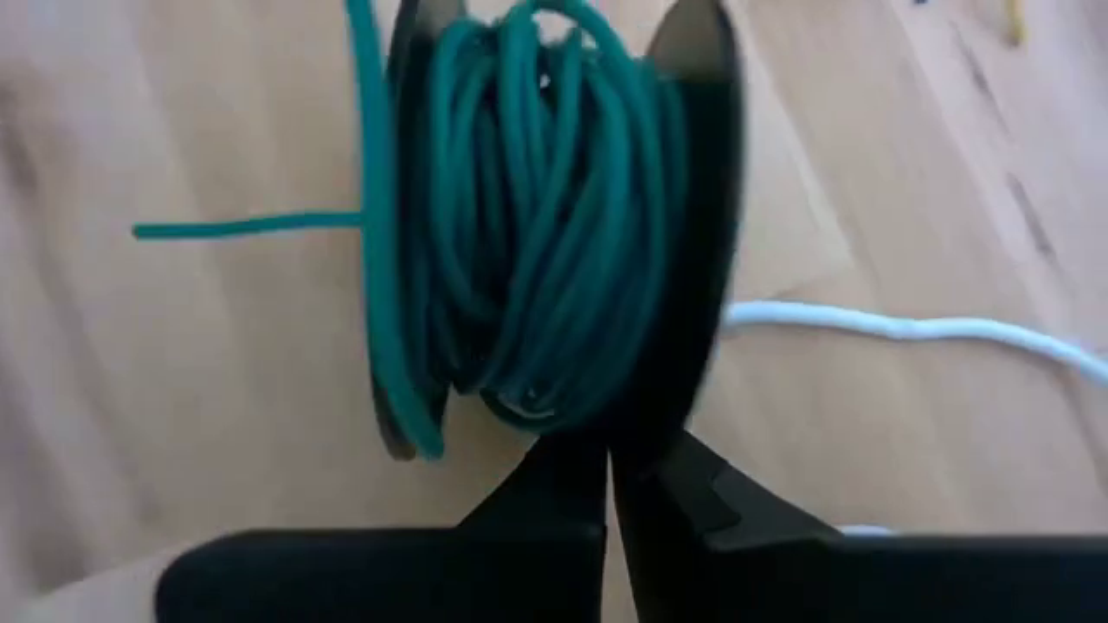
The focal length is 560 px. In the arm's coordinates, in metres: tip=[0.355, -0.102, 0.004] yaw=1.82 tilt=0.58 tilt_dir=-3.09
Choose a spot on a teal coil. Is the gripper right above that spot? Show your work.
Teal coil: at (516, 250)
Spot straight below the gripper: (610, 409)
Gap right in the image: about -0.021 m
Gap up in the image: about 0.018 m
Image right, in the arm's axes = (cos(yaw), sin(yaw)) = (cos(1.82), sin(1.82)) = (-0.247, 0.969)
Image up, in the arm's axes = (-sin(yaw), cos(yaw)) = (-0.969, -0.247)
Move = gap right * image right + gap up * image up = -0.021 * (-0.247, 0.969) + 0.018 * (-0.969, -0.247) = (-0.012, -0.025) m
New position = tip + move = (0.355, -0.102) + (-0.012, -0.025) = (0.343, -0.127) m
Length of the move = sqrt((-0.012)^2 + (-0.025)^2) = 0.028 m
Lined up (within 0.02 m)? 0.028 >= 0.02, so no
